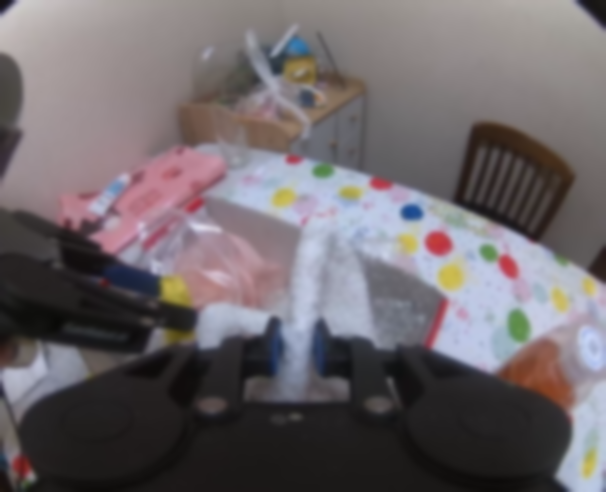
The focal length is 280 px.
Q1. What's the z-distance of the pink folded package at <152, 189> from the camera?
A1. Looks like 51.0 centimeters.

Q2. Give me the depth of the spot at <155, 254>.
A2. About 27.4 centimeters.

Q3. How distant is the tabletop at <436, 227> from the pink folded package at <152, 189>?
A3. Straight line: 53.5 centimeters.

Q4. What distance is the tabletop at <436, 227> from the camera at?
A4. Approximately 41.4 centimeters.

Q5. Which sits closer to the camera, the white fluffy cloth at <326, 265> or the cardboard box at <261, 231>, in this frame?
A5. The white fluffy cloth, it seems.

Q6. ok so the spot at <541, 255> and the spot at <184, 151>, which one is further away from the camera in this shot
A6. The spot at <184, 151> is the farther one.

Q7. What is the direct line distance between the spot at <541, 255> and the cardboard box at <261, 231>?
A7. I get 47.3 centimeters.

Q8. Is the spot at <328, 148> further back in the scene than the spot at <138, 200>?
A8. Yes.

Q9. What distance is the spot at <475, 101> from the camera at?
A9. 74.9 centimeters, roughly.

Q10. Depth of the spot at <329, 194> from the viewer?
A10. Looks like 47.8 centimeters.

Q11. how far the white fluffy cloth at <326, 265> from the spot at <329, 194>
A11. 34.5 centimeters

